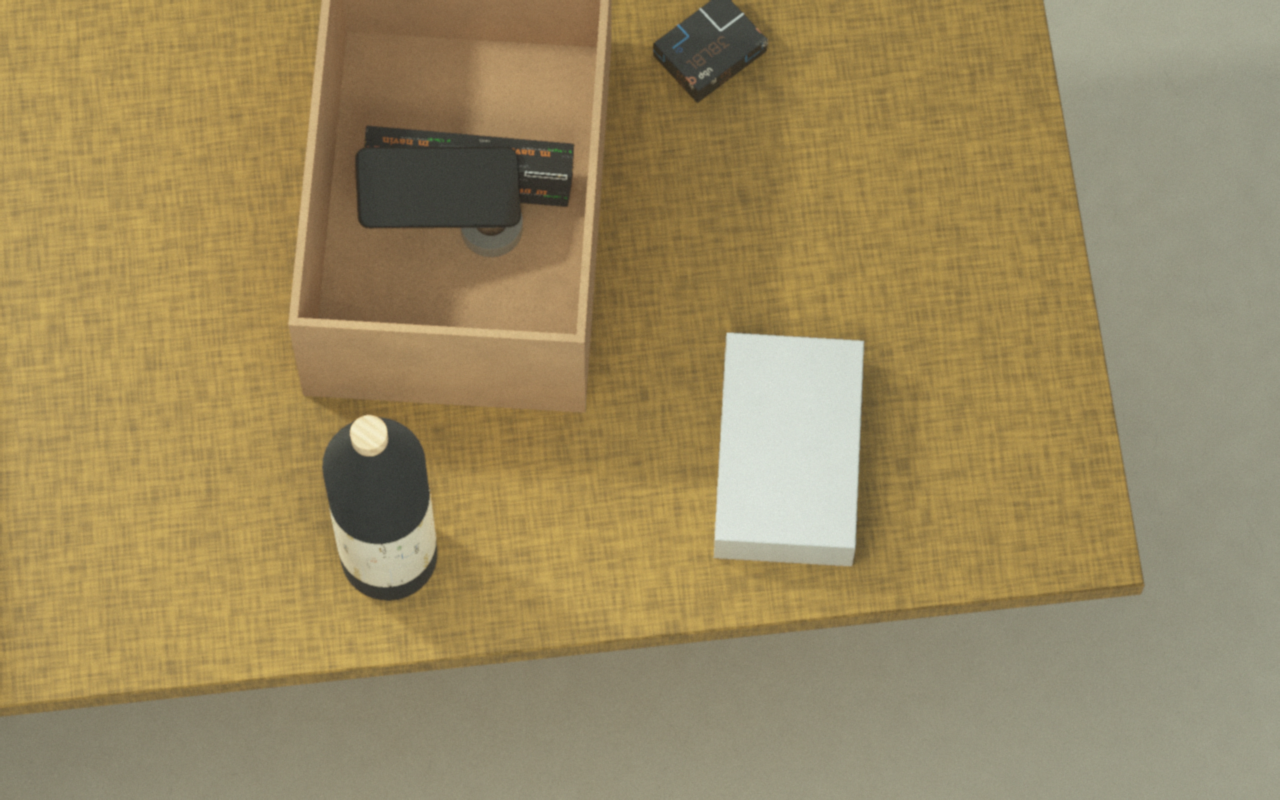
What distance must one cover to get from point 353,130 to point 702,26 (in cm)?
34.5

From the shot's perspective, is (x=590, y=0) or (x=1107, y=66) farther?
(x=1107, y=66)

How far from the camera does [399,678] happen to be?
3.982 m

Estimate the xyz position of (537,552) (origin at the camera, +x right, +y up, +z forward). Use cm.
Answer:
(-9.3, -13.8, 336.5)

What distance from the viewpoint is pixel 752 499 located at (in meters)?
3.331

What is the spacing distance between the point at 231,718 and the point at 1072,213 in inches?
43.07

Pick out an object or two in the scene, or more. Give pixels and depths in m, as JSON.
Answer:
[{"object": "bottle", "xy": [381, 507], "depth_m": 3.127}]

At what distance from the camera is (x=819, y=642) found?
4.001m

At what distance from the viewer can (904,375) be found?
3.431 metres

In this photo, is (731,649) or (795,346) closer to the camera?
(795,346)

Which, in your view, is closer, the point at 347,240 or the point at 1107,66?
the point at 347,240

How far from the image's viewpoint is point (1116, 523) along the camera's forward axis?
338.0 cm

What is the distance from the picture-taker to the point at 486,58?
11.622 ft

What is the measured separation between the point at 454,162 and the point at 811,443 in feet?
1.370

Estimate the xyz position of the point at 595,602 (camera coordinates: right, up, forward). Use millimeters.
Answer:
(-40, -182, 3348)

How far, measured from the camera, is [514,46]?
3547mm

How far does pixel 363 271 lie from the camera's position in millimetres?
3461

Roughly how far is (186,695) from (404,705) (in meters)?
0.655
